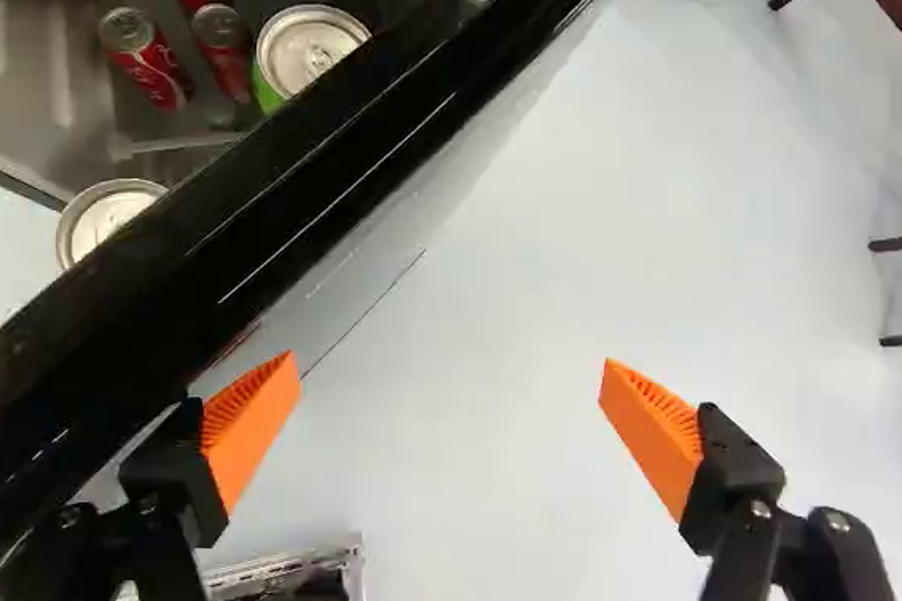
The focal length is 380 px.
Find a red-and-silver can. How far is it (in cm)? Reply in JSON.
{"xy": [131, 37], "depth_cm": 37.6}
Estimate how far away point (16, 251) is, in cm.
69.6
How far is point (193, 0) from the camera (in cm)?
40.3
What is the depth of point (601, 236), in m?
1.075
